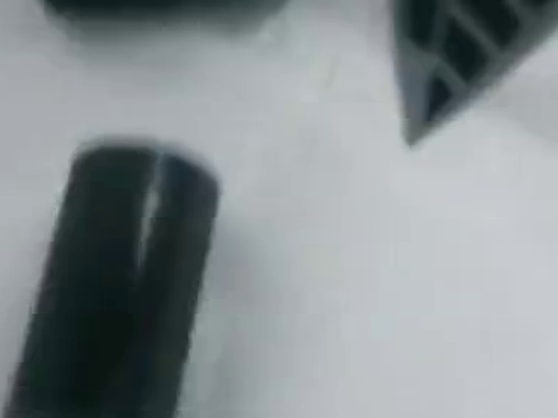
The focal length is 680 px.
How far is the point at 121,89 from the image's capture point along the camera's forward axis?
6.20 inches

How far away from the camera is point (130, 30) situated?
0.15 meters

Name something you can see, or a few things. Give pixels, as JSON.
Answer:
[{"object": "sleeve", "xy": [113, 304]}]

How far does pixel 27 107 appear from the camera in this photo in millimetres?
157

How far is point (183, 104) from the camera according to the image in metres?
0.16

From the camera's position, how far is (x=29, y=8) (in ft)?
0.50

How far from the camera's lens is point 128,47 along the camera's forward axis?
6.09 inches

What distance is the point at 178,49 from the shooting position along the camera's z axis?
6.09 inches
